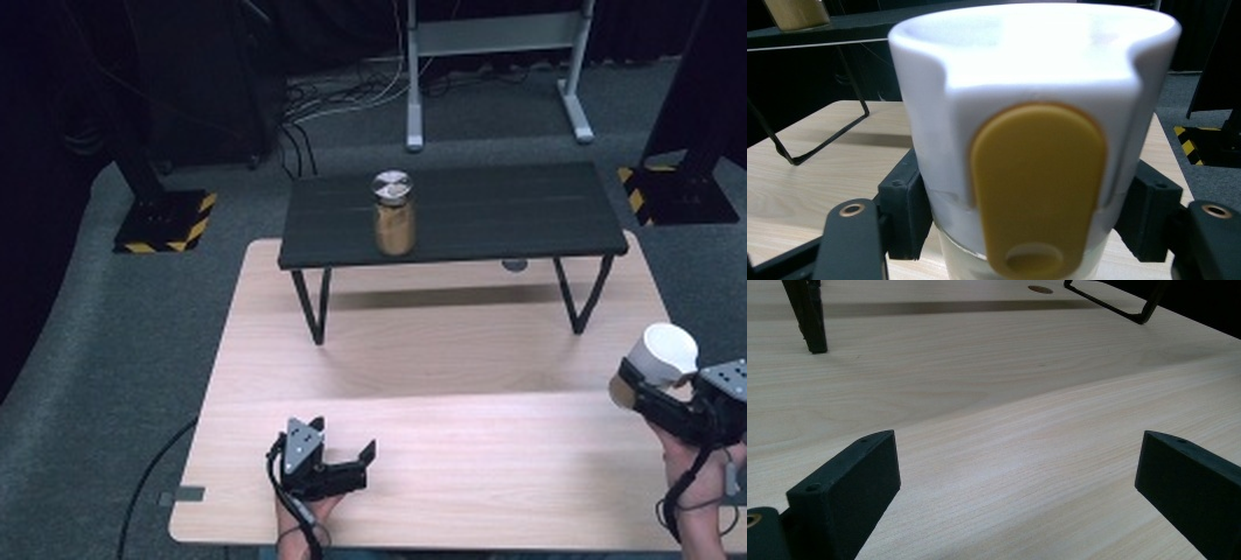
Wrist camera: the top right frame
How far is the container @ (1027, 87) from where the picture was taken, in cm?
The container @ (1027, 87) sits about 4.3 centimetres away.
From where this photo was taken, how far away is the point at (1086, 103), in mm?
44 millimetres from the camera.
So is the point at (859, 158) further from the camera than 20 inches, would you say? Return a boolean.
false
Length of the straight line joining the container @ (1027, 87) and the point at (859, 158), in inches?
16.2 inches
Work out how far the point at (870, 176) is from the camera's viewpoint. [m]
Around 0.353 metres.
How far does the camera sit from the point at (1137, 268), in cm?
Somewhere near 20.0 centimetres.
